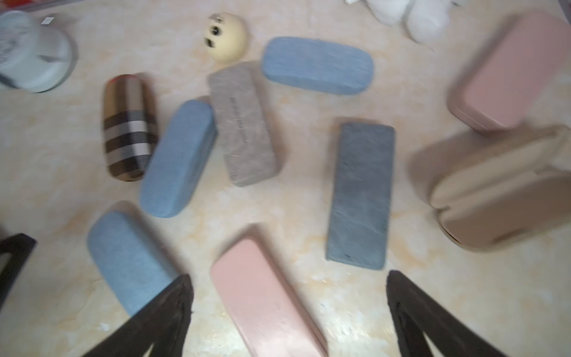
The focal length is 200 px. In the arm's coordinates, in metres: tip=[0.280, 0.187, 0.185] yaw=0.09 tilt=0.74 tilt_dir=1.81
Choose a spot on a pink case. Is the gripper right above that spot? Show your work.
Pink case: at (262, 296)
Where the gripper would land: (304, 255)
Offset right in the picture ≈ -0.050 m
Offset up in the picture ≈ -0.041 m
Picture right, in the arm's axes = (cos(yaw), sin(yaw)) = (cos(0.09), sin(0.09)) = (0.996, 0.090)
Picture up, in the arm's axes = (-sin(yaw), cos(yaw)) = (-0.090, 0.996)
Move = offset right × picture right + offset up × picture up = -0.050 × (0.996, 0.090) + (-0.041) × (-0.090, 0.996) = (-0.046, -0.045) m
New position = tip + move = (0.280, 0.187) + (-0.046, -0.045) = (0.234, 0.142) m
Distance to move = √((-0.046)² + (-0.045)²) = 0.064 m
Lined up (within 0.02 m)? 0.064 ≥ 0.02, so no
